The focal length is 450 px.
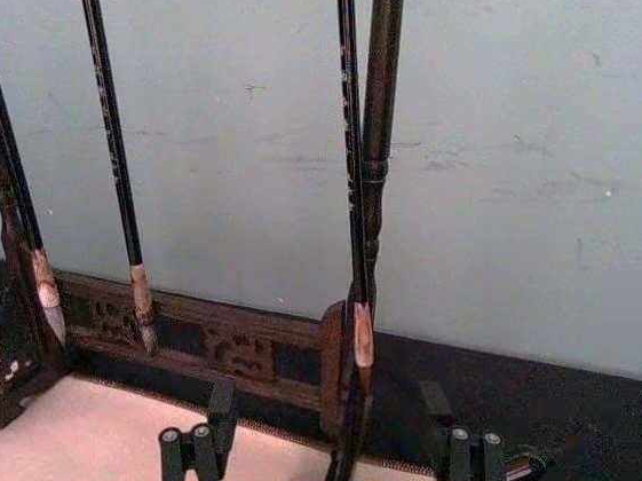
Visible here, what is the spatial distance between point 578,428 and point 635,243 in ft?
0.47

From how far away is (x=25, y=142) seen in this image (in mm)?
484

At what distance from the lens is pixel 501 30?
31.1cm

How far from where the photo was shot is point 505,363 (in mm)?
389

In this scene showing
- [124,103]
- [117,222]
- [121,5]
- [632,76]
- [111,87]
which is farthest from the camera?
[117,222]

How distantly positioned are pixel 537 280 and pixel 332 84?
23.0cm

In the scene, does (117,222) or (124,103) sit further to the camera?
(117,222)

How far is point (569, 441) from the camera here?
31.5cm

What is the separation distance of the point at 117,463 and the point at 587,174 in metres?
0.39

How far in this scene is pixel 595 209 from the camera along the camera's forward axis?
0.34 metres

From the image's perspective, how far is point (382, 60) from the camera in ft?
0.62

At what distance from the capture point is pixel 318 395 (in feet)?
0.89

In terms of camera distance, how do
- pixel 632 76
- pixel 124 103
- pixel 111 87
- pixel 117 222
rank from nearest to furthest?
pixel 111 87 < pixel 632 76 < pixel 124 103 < pixel 117 222

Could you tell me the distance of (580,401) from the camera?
1.147 ft

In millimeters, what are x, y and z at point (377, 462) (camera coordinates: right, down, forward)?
(37, 148, 298)

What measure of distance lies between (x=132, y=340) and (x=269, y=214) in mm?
172

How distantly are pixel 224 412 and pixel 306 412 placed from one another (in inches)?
8.17

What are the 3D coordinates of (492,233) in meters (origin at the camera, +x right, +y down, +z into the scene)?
(0.139, -0.006, 0.370)

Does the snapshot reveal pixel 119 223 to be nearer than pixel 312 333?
No

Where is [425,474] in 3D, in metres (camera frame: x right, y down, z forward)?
(0.067, 0.151, 0.287)

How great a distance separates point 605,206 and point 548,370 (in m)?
0.14

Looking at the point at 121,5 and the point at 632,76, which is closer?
the point at 632,76

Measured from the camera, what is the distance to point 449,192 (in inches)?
14.45
